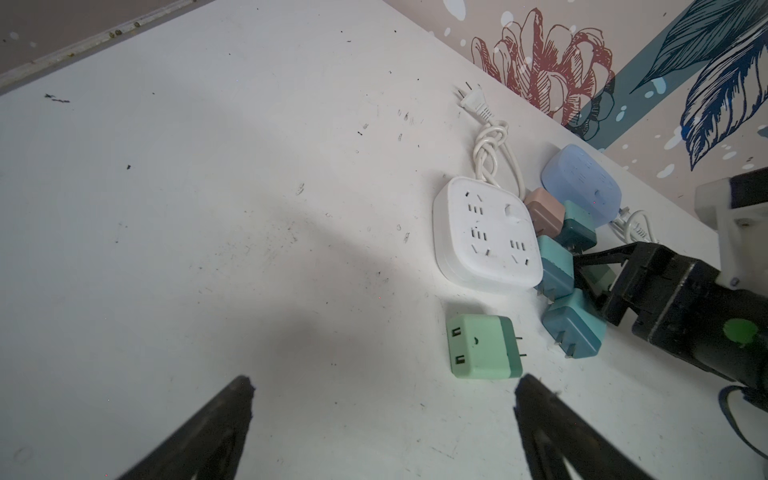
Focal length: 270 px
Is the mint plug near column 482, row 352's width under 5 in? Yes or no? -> yes
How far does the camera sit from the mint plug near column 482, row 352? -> about 19 cm
